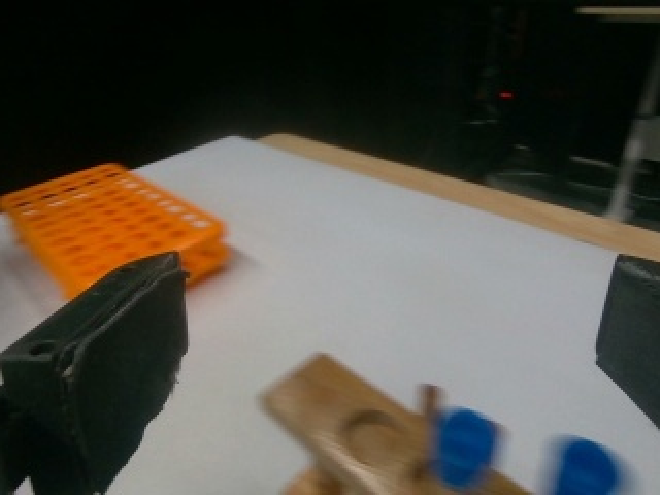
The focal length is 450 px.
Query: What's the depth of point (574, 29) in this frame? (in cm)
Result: around 150.3cm
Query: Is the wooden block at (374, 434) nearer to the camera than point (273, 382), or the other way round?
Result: the wooden block at (374, 434)
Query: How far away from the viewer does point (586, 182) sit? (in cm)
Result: around 190.9cm
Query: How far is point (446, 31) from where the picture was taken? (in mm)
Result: around 1402mm
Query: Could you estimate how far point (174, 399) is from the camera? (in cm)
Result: around 29.1cm
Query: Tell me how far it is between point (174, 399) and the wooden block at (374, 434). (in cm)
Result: around 17.5cm
